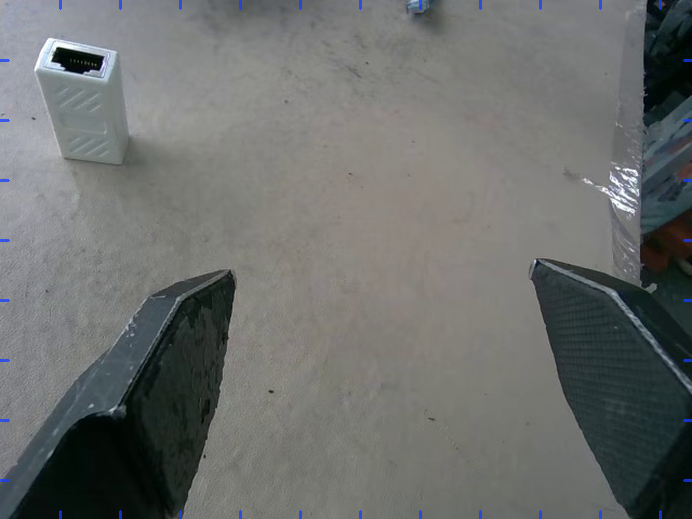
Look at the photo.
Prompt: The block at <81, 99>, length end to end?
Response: 40 millimetres

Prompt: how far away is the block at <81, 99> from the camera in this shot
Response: 139 millimetres

